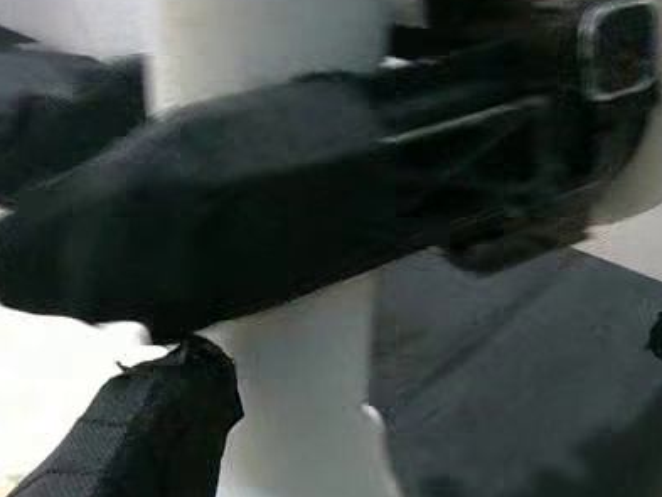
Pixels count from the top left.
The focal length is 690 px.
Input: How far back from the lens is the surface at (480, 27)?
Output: 3.8 inches
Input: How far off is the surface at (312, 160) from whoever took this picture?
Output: 3.2 inches
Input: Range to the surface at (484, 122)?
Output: 3.4 inches
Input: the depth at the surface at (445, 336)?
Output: 13.3 inches
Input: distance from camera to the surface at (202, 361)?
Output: 3.4 inches
